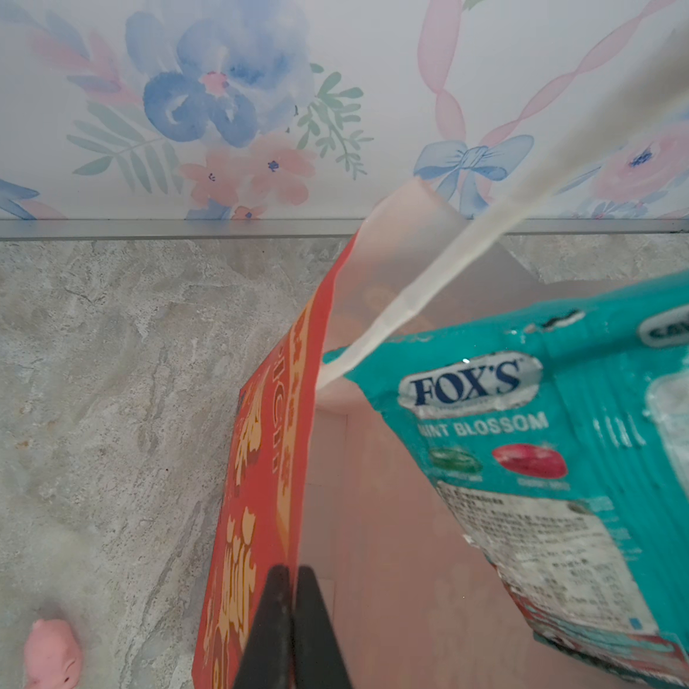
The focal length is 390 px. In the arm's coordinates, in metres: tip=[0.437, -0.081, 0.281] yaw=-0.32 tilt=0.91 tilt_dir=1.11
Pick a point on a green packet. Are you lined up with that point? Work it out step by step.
Green packet: at (600, 423)
Spot straight below the gripper: (239, 565)
Gap right in the picture ≈ 0.070 m
Gap up in the picture ≈ 0.033 m
Picture right, in the arm's axes = (cos(yaw), sin(yaw)) = (cos(-0.32), sin(-0.32)) = (0.949, -0.315)
Picture up, in the arm's axes = (-sin(yaw), cos(yaw)) = (0.315, 0.949)
Move = gap right × picture right + gap up × picture up = 0.070 × (0.949, -0.315) + 0.033 × (0.315, 0.949) = (0.077, 0.009) m
New position = tip + move = (0.437, -0.081) + (0.077, 0.009) = (0.514, -0.072) m
Length of the move = √(0.077² + 0.009²) = 0.078 m
Lined up (within 0.02 m)? 0.078 ≥ 0.02, so no
